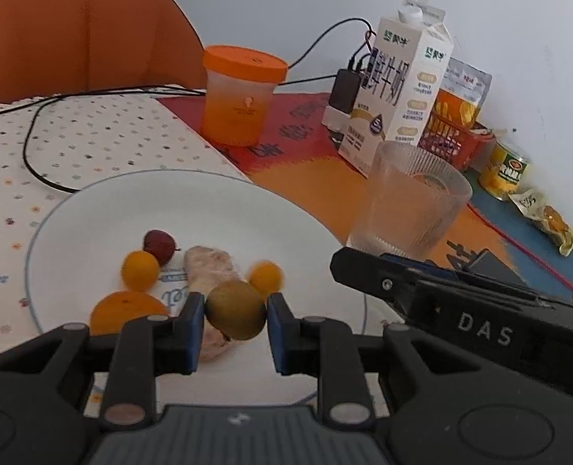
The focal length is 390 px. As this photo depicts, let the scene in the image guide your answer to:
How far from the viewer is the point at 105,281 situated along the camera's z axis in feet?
0.729

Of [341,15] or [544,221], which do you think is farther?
[341,15]

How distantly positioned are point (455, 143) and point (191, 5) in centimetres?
101.0

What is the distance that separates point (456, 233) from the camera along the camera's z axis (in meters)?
0.440

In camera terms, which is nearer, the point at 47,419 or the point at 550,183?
the point at 47,419

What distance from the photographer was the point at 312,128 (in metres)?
0.587

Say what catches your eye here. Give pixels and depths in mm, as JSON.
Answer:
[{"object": "brownish-green round fruit", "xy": [235, 309], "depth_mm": 139}]

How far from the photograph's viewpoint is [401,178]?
0.268m

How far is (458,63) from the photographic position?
0.607 m

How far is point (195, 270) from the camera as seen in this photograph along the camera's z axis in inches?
9.62

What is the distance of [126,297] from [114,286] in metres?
0.051

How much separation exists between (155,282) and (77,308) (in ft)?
0.196

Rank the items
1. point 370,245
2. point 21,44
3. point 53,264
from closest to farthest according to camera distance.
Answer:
1. point 53,264
2. point 370,245
3. point 21,44

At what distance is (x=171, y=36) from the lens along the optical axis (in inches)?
26.72

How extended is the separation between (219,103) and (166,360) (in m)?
0.381

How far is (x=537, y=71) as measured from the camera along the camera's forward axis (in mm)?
544

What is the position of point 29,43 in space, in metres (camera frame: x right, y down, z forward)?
(-0.439, -0.329, 0.496)

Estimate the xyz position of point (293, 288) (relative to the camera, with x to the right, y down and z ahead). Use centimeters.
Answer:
(0.5, 3.9, 26.4)
